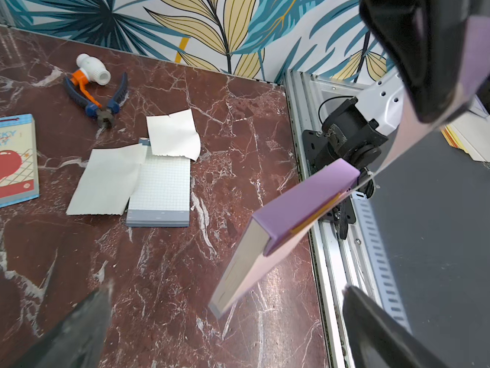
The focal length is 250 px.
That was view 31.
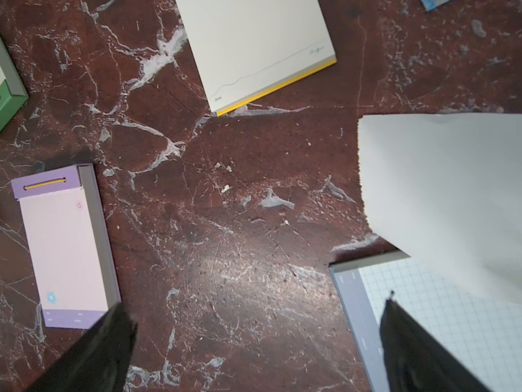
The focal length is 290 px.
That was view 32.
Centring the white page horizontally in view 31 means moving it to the right.
